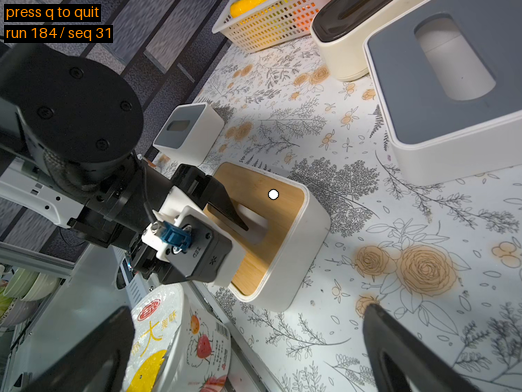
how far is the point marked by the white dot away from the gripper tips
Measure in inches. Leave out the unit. 6.7
